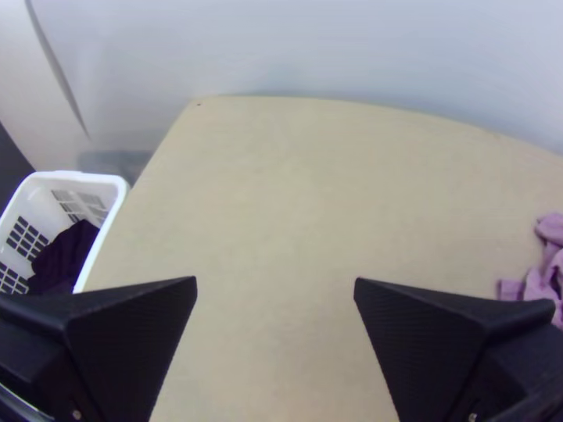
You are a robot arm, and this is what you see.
Question: I want to know how far point 303,341 is from the camera. Report lengths in cm. Reply in plain English.
Answer: Approximately 22.7 centimeters.

Question: Compute the norm of the vector from point 303,341 to point 418,230. Report lengths in cm. Reply in plain English.
Answer: About 18.0 centimeters.

Question: Could you figure out which of point 424,340 and point 349,170 is farther away? Reply in plain English.
Answer: Point 349,170, by depth.

